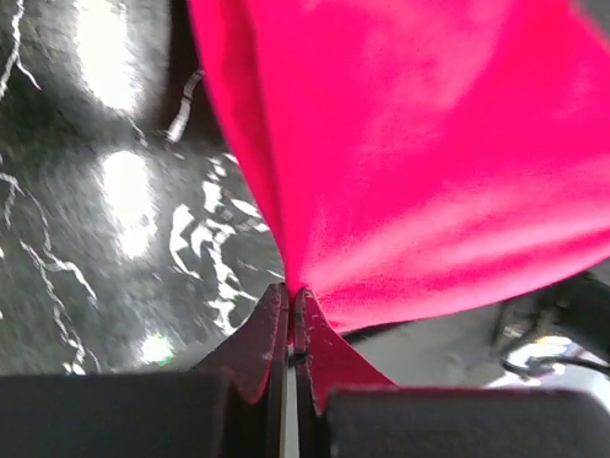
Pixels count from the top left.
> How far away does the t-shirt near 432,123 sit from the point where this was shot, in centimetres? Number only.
23.0
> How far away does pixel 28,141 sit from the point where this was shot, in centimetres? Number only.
18.3
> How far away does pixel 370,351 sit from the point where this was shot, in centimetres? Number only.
9.3
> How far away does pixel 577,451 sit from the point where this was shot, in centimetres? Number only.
3.1
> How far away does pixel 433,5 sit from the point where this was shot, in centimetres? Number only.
24.2
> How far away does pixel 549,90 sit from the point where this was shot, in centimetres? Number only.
24.4
